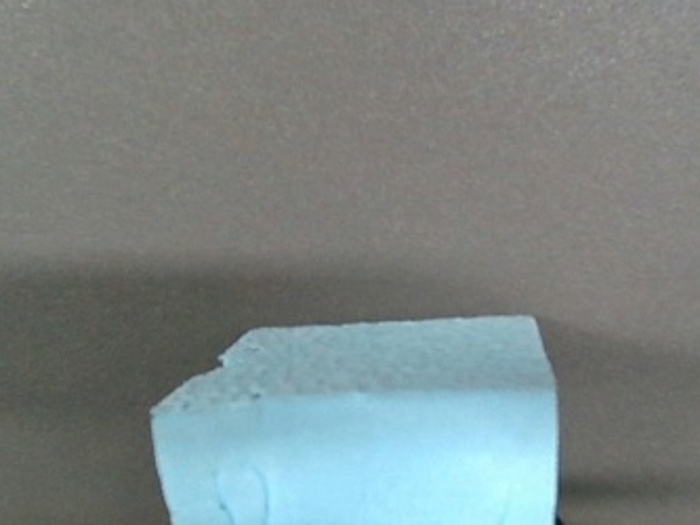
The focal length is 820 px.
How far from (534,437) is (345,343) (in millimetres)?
50

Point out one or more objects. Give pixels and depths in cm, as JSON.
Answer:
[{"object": "blue block", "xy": [366, 500], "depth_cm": 11.0}]

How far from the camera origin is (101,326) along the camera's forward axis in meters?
0.178

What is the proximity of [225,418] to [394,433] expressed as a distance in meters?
0.023

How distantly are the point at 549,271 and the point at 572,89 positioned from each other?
0.038 metres

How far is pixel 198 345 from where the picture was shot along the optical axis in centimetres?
17.7

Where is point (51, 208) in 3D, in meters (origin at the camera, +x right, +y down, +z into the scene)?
(-0.061, -0.011, 0.174)

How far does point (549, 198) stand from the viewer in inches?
6.52

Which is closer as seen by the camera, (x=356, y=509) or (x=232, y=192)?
(x=356, y=509)

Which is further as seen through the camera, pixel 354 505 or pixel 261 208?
pixel 261 208

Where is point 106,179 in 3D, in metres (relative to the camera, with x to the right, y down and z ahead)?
(-0.049, -0.017, 0.172)

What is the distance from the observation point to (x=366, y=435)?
4.30 inches

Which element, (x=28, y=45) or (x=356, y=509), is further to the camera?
(x=28, y=45)

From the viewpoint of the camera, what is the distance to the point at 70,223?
0.174 meters

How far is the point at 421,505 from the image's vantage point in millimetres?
110

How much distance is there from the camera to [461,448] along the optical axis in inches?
4.26

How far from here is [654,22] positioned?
0.520 ft

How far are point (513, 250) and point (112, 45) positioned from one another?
3.58 inches
